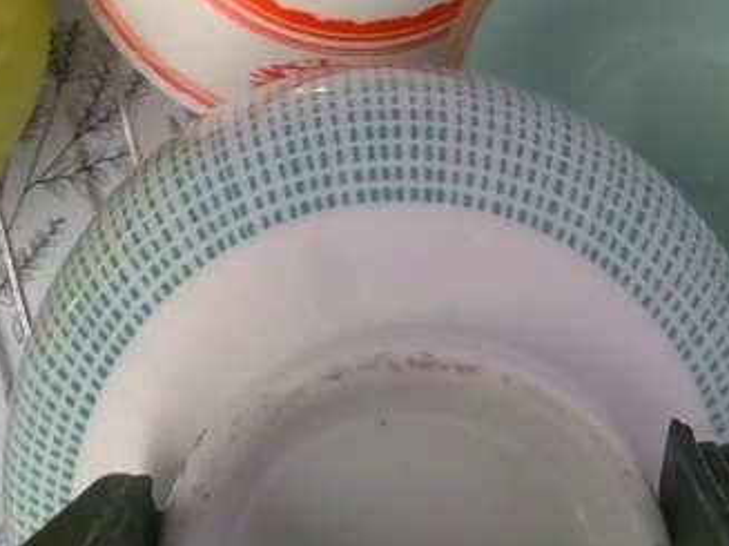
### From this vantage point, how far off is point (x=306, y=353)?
around 3.5 inches

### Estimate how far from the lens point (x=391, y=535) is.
around 3.6 inches

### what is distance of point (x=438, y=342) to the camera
around 3.4 inches

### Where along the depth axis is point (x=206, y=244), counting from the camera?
around 4.1 inches

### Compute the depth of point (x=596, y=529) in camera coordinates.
around 3.4 inches

